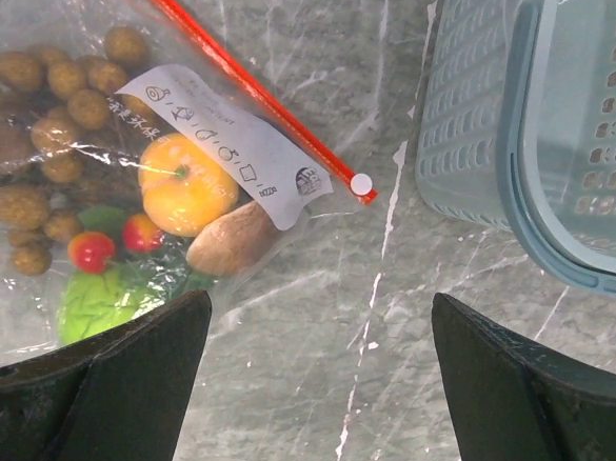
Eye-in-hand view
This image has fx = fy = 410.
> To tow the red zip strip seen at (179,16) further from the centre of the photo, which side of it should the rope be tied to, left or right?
left
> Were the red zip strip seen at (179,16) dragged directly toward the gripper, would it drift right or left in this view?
right
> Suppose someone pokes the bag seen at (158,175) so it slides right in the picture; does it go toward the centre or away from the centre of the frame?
toward the centre
